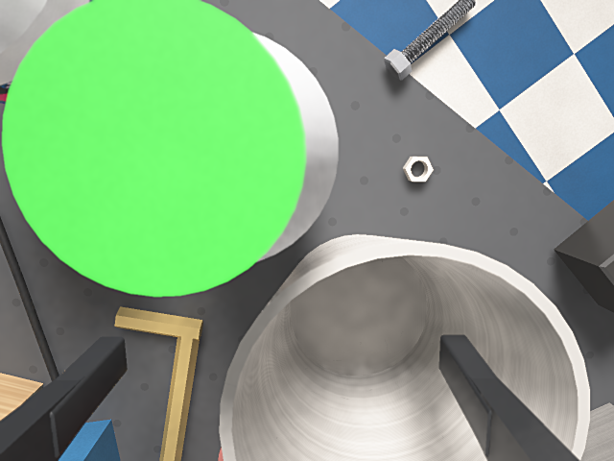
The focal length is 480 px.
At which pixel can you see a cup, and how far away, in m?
(384, 356), 0.202 m

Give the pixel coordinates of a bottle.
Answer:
[165,145]

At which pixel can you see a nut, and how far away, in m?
[426,170], 0.190 m

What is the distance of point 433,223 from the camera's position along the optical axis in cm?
19.7

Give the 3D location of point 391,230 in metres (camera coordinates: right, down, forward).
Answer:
(0.035, 0.000, 0.197)

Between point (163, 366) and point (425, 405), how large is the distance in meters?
0.109

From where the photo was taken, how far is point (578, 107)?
0.191 meters

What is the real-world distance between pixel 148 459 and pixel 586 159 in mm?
227

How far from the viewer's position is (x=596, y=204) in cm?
19.8

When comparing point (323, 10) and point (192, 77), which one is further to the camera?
point (323, 10)

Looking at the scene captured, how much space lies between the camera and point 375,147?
191 millimetres

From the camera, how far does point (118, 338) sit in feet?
0.451

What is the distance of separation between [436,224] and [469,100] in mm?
51

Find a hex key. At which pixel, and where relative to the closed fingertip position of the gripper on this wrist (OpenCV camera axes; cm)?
[180, 369], offset (-4.5, 2.1, 5.6)

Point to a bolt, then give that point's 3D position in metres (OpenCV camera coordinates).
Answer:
[425,39], at (0.045, -0.072, 0.179)

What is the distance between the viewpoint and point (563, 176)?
7.70 inches

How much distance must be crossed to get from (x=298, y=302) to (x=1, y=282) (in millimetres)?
123

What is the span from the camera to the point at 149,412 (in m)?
0.207

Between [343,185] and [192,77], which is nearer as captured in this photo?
[192,77]

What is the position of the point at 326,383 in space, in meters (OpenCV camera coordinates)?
(0.008, 0.062, 0.192)

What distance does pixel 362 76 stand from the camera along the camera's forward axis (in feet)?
0.612
